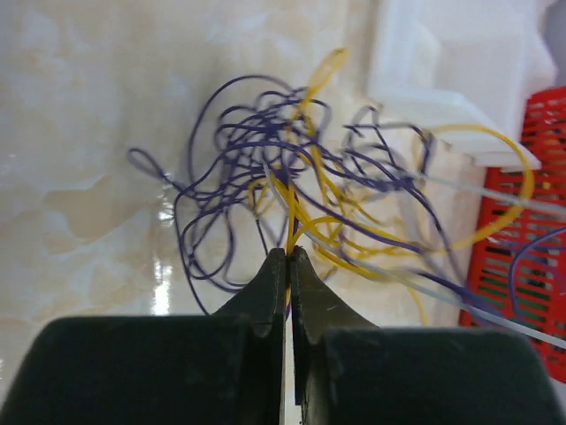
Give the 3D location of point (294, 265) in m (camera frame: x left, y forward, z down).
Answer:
(-0.002, 0.120, 0.018)

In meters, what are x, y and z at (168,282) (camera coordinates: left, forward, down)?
(0.070, 0.202, 0.040)

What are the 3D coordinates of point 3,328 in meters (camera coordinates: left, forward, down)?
(0.125, 0.151, 0.051)

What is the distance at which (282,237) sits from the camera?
26.0 centimetres

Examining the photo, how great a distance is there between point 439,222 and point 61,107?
417mm

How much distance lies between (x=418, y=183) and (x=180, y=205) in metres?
0.289

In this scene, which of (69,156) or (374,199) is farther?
(374,199)

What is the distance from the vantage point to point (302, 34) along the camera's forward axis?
248 mm

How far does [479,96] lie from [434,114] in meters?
0.105

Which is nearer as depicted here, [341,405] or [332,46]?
[341,405]

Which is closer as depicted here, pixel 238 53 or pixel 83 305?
pixel 83 305

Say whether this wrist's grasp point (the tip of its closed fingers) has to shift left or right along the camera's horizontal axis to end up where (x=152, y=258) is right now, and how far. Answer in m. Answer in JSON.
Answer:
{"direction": "left", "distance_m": 0.077}

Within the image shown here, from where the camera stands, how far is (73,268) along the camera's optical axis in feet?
0.549

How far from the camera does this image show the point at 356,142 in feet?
1.007

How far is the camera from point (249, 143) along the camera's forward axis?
0.728 feet

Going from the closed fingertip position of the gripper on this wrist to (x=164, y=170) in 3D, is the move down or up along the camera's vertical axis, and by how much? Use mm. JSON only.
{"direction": "up", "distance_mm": 43}

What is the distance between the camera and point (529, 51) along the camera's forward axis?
36.3 cm

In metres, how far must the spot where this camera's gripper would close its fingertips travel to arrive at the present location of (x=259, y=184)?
0.095

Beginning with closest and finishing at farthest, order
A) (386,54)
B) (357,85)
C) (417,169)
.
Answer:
(386,54) → (357,85) → (417,169)

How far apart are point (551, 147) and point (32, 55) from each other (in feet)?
1.930

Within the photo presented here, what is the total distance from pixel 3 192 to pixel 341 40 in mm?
248

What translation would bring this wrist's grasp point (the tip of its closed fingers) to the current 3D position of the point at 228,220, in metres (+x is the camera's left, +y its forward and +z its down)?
(0.039, 0.076, -0.015)

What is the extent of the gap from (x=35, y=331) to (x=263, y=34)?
210mm

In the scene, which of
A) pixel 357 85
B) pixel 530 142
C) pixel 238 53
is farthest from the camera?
pixel 530 142

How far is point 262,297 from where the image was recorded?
0.298 ft

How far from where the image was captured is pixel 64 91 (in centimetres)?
15.5

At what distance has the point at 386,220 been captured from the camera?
35.8cm
